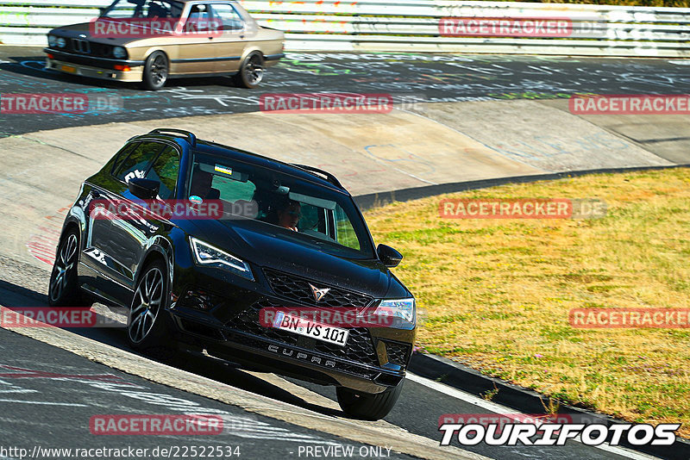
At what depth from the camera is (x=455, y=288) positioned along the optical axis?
23.5m

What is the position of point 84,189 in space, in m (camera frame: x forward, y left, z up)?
(17.23, 2.30, 0.35)

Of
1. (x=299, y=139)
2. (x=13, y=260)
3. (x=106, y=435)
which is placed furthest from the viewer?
(x=299, y=139)

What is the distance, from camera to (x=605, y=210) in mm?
34375

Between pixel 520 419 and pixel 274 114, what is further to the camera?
pixel 274 114

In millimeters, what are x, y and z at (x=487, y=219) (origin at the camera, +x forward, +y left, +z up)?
(32125, -2345, 177)

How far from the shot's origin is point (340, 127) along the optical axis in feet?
131

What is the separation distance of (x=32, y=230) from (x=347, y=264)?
384 inches

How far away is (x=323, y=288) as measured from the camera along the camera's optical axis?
13031 millimetres

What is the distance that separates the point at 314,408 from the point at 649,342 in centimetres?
694

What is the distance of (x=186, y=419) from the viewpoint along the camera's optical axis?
1091cm

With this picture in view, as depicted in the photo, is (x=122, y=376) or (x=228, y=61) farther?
(x=228, y=61)

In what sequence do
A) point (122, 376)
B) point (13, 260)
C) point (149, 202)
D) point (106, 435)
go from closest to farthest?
point (106, 435) < point (122, 376) < point (149, 202) < point (13, 260)

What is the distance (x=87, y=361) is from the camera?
1272 cm

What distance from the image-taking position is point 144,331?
539 inches

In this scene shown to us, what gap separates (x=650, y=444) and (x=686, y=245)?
16495 millimetres

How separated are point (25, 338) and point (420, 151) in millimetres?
25997

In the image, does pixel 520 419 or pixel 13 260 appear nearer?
pixel 520 419

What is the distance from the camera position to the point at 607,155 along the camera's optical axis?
143 ft

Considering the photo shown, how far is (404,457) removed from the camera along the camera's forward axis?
11094mm

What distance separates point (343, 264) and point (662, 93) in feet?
140

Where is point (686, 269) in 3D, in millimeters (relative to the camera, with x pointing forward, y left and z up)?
(27562, -4807, -553)

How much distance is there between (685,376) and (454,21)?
43.3 metres
